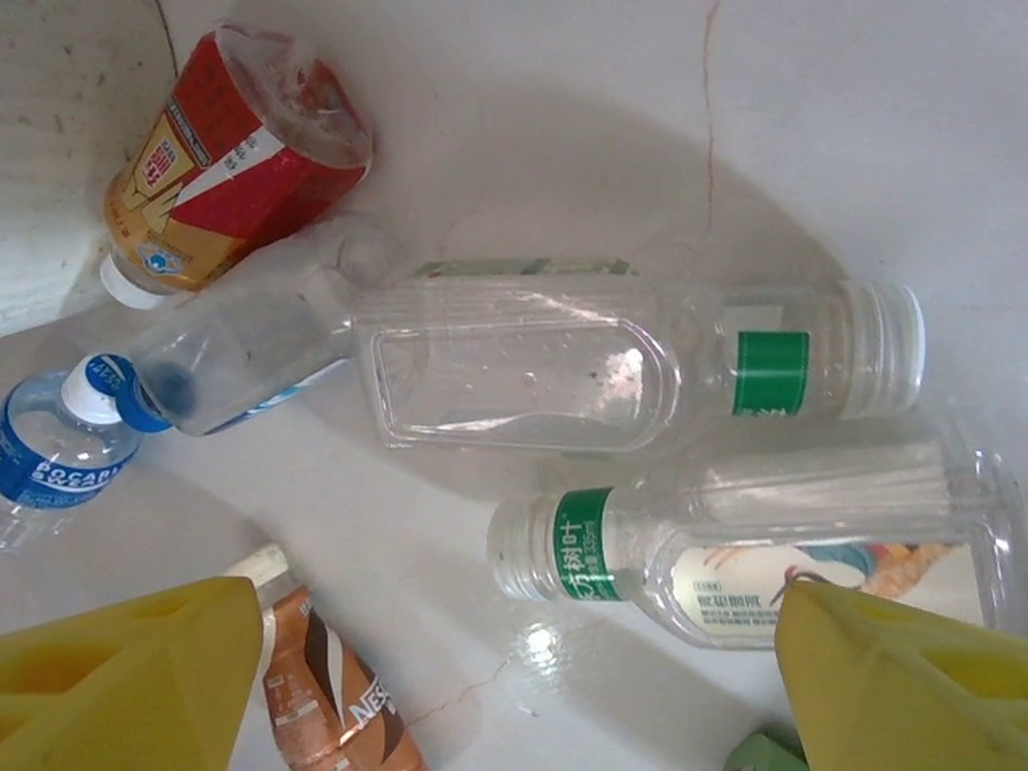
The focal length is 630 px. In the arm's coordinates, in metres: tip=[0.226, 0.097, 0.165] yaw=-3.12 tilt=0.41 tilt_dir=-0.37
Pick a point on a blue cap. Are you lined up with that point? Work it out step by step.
Blue cap: pixel (137, 410)
Where the gripper would land: (647, 407)
Gap right in the image ≈ -0.234 m
Gap up in the image ≈ -0.039 m
Image right, in the arm's axes = (cos(yaw), sin(yaw)) = (cos(-3.12), sin(-3.12)) = (-1.000, -0.022)
Image up, in the arm's axes = (-sin(yaw), cos(yaw)) = (0.022, -1.000)
Move = gap right · image right + gap up · image up = -0.234 · (-1.000, -0.022) + (-0.039) · (0.022, -1.000) = (0.233, 0.044) m
Goal = tip + move = (0.226, 0.097) + (0.233, 0.044) = (0.459, 0.141) m
Length of the move = √(0.233² + 0.044²) = 0.237 m
Lined up (within 0.02 m)? 0.237 ≥ 0.02, so no
